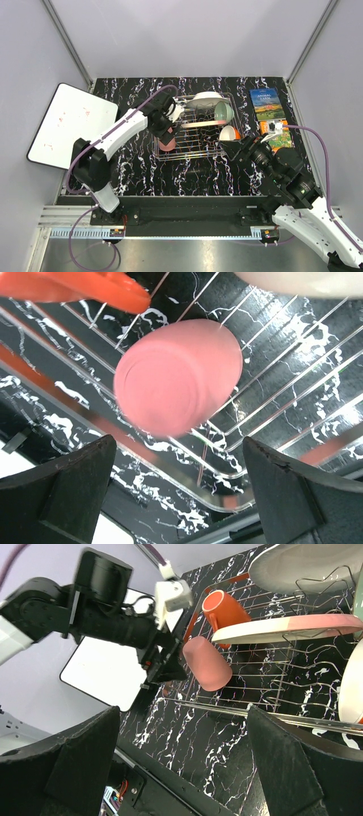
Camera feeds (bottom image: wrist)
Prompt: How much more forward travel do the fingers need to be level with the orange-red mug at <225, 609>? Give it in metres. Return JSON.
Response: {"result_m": 0.336}

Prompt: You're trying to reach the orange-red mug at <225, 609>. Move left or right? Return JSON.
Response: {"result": "right"}

